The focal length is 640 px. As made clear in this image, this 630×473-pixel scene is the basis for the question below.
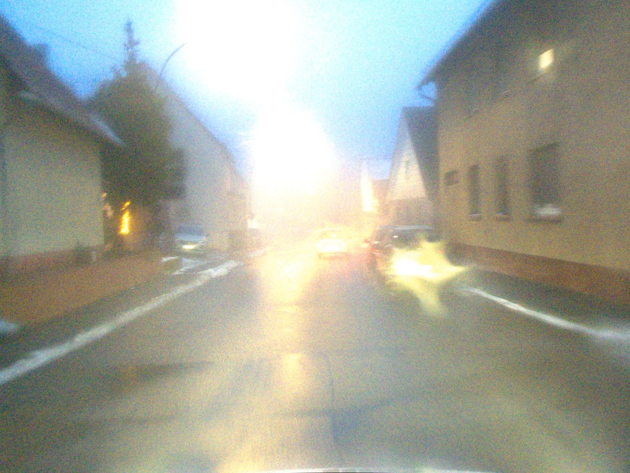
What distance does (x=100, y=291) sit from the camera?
1459cm

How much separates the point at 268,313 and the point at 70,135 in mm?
6628

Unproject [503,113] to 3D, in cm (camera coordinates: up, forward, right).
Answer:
(308, 1652, 495)

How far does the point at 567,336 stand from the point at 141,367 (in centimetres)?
572

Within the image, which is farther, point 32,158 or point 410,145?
point 410,145

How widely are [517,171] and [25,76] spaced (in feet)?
36.4

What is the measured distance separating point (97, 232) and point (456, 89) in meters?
12.2

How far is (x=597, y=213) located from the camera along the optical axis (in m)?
11.5

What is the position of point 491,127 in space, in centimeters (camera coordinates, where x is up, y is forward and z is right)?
(289, 1760, 493)

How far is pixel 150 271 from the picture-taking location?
64.0ft

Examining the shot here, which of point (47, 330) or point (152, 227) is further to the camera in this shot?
point (152, 227)

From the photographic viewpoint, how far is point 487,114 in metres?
17.9

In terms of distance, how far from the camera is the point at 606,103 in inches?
435

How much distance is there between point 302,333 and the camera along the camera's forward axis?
9.45 m

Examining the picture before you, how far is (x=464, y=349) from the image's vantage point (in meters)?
7.97

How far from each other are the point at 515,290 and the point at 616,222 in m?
3.00

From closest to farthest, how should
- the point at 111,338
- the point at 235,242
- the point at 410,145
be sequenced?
the point at 111,338, the point at 410,145, the point at 235,242

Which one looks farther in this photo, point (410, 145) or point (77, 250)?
point (410, 145)

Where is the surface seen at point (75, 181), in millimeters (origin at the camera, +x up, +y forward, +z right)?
(1244, 15227, -5651)

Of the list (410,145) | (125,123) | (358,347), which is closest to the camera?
(358,347)

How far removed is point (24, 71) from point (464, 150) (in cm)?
1387

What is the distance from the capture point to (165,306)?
46.0 feet

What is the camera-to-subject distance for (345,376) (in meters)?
6.80
